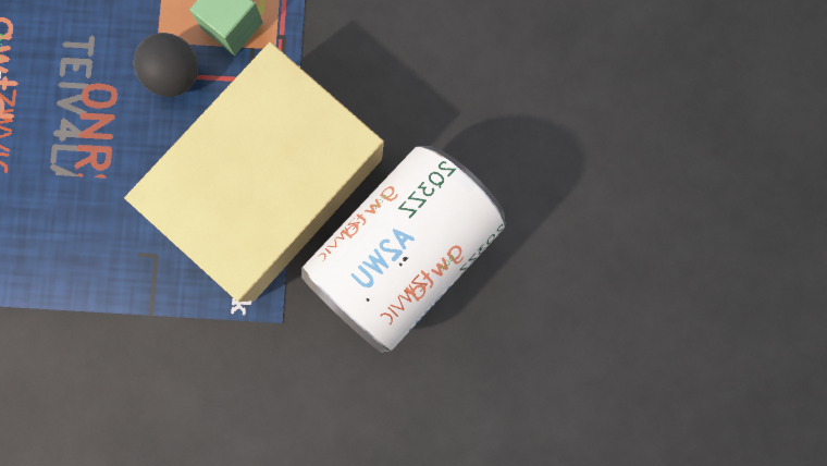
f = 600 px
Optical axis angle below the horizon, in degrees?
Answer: ~83°
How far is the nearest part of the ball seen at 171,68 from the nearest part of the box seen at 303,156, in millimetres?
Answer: ~33 millimetres
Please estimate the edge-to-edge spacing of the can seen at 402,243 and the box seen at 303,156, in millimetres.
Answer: ~13 millimetres
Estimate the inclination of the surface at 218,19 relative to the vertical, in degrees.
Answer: ~90°
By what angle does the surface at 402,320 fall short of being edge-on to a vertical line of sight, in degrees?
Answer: ~40°
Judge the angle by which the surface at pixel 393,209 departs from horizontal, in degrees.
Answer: ~31°
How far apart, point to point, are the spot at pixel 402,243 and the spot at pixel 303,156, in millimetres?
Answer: ~81 millimetres
